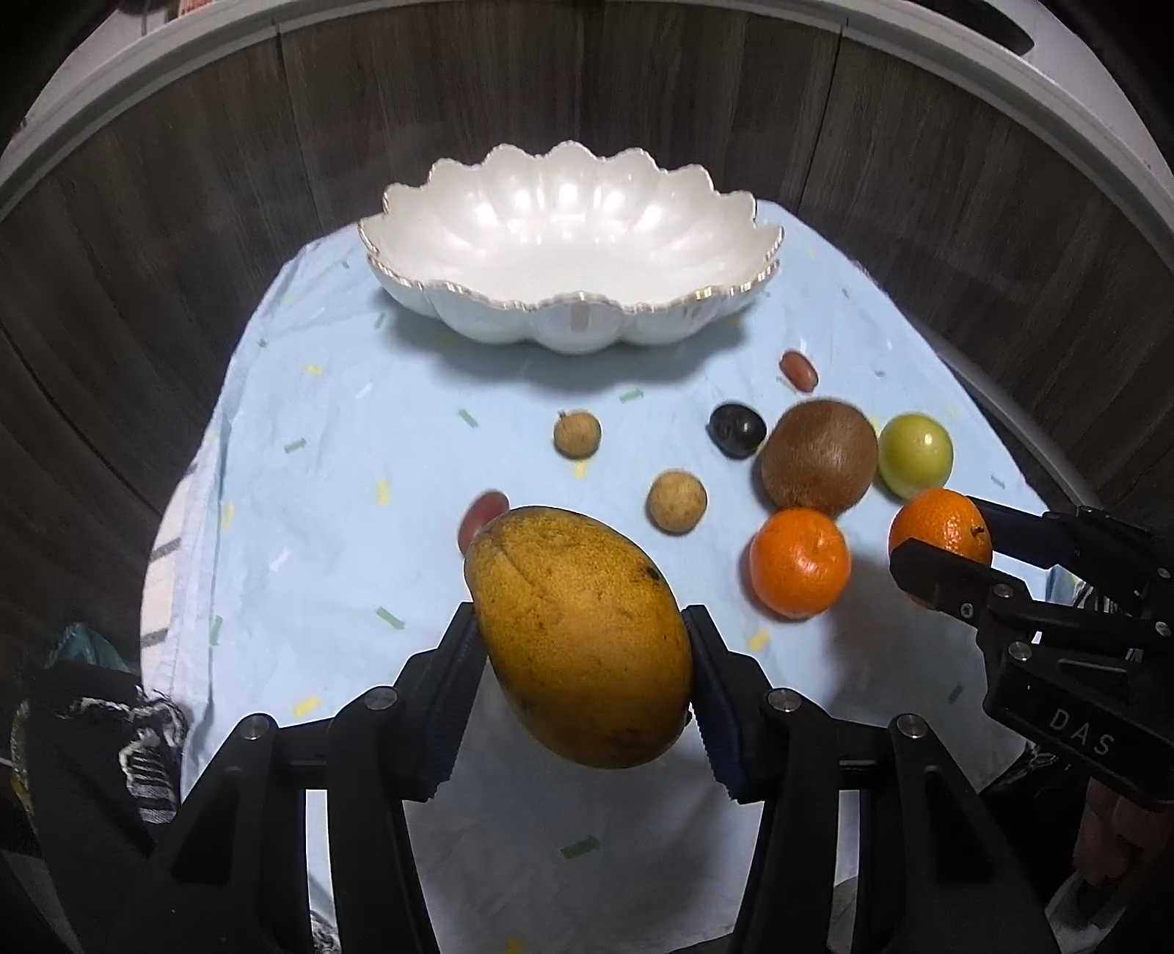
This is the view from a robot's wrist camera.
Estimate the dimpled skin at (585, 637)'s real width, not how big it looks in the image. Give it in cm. approximately 4.5 centimeters
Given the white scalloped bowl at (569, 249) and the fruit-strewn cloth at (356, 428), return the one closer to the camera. the fruit-strewn cloth
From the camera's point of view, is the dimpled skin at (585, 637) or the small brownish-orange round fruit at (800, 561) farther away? the small brownish-orange round fruit
